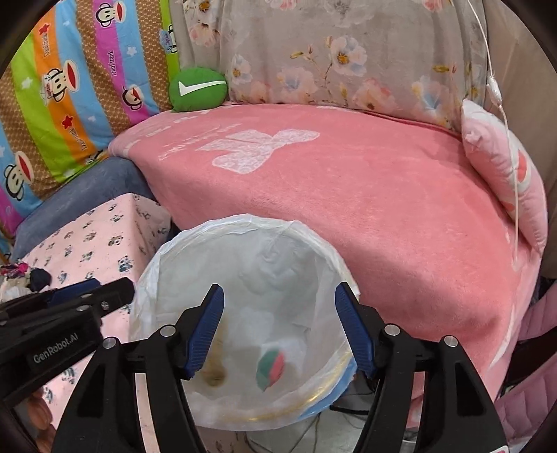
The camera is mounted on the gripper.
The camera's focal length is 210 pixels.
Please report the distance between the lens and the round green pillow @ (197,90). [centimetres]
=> 95 cm
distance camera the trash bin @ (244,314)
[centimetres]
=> 39 cm
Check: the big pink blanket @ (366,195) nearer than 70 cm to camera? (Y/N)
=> Y
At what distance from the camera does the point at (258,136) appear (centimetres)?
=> 51 cm
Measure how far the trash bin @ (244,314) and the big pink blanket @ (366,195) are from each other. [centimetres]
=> 30 cm
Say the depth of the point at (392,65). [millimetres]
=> 505 mm
